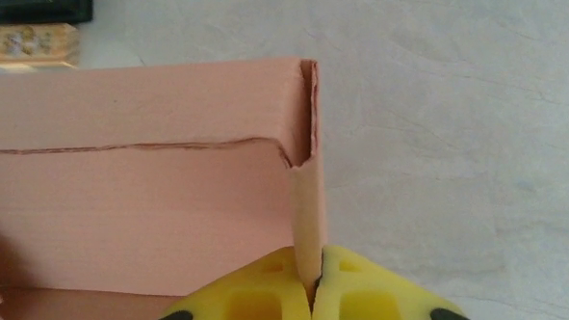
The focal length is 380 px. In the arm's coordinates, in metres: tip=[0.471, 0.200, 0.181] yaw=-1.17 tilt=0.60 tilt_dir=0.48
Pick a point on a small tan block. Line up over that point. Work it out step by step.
Small tan block: pixel (38, 44)
Where the gripper would land: (321, 213)
Gap right in the picture ≈ -0.202 m
Gap up in the picture ≈ 0.119 m
Picture right, in the arm's axes = (cos(yaw), sin(yaw)) = (cos(-1.17), sin(-1.17)) = (0.390, -0.921)
Picture up, in the arm's axes = (-sin(yaw), cos(yaw)) = (0.921, 0.390)
Move = gap right · picture right + gap up · picture up = -0.202 · (0.390, -0.921) + 0.119 · (0.921, 0.390) = (0.031, 0.232) m
Goal = tip + move = (0.471, 0.200) + (0.031, 0.232) = (0.502, 0.432) m
Length of the move = √(0.031² + 0.232²) = 0.234 m
Lined up to begin with (within 0.02 m)? 0.234 ≥ 0.02, so no
